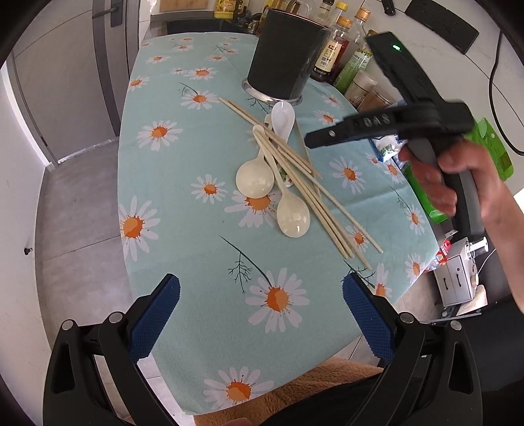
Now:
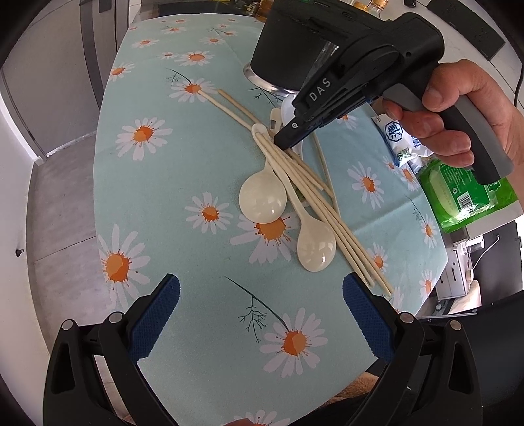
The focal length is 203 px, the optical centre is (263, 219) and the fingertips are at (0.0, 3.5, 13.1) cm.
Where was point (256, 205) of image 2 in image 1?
[250, 185]
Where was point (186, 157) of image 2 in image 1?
[193, 149]
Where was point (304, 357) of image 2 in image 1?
[287, 315]
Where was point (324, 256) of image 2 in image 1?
[299, 226]
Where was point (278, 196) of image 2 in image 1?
[267, 179]
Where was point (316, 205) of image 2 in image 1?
[297, 186]
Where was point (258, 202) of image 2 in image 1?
[252, 183]
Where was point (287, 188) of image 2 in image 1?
[275, 173]
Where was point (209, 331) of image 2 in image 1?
[202, 280]
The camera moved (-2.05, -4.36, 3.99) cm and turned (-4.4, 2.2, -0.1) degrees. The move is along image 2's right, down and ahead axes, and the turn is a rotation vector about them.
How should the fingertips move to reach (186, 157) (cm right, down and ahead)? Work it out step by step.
In image 1: (193, 149)
Lens distortion: too large to triangulate
Depth by eye ≈ 17.8 cm
Right of the camera ≈ -7.4 cm
Down from the camera ≈ -5.9 cm
From the fingertips = (right, down, depth) − fingertips = (-7.4, -5.9, 17.8) − (0.0, 3.5, 13.1) = (-7.4, -9.4, 4.7) cm
Between the fingers? no
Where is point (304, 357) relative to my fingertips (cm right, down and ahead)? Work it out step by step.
In image 1: (287, 315)
Lens distortion: too large to triangulate
Depth by eye ≈ 14.4 cm
Right of the camera ≈ 3.6 cm
Down from the camera ≈ 12.0 cm
From the fingertips = (right, down, depth) − fingertips = (3.6, 12.0, 14.4) − (0.0, 3.5, 13.1) = (3.6, 8.5, 1.3) cm
Between the fingers? no
